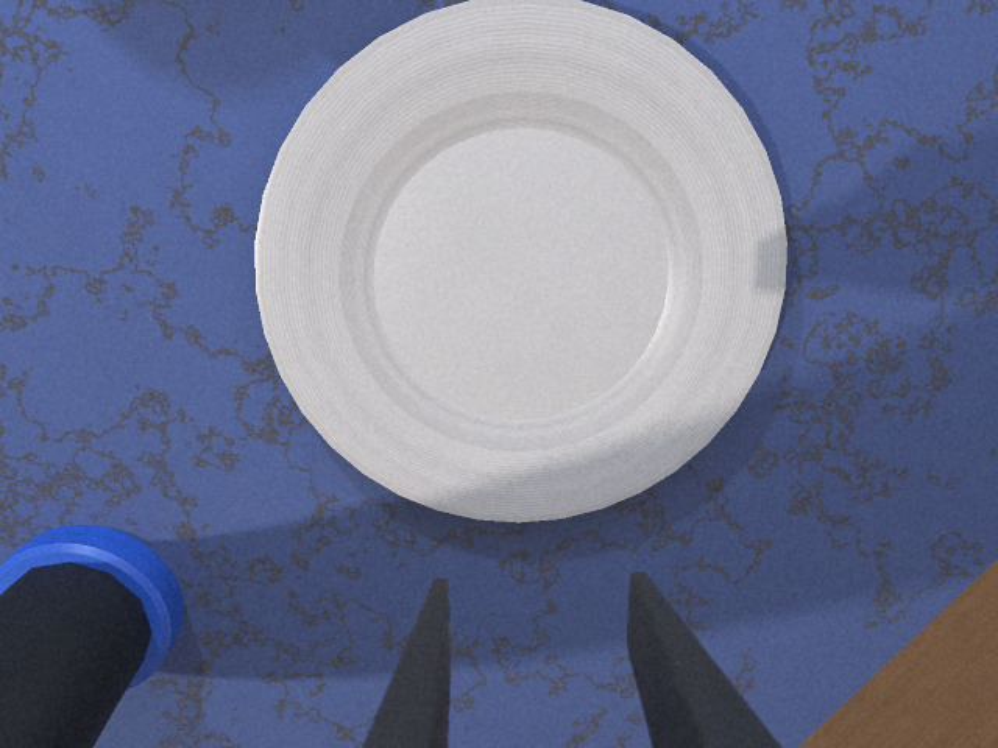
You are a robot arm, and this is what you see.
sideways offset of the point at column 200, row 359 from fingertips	Left 13.8 cm.
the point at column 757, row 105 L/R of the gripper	Right.
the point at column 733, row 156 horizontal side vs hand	Right.
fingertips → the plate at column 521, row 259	21.6 cm.
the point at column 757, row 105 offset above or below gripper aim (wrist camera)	Up 8.8 cm.
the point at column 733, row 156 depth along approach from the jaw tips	20.5 cm.
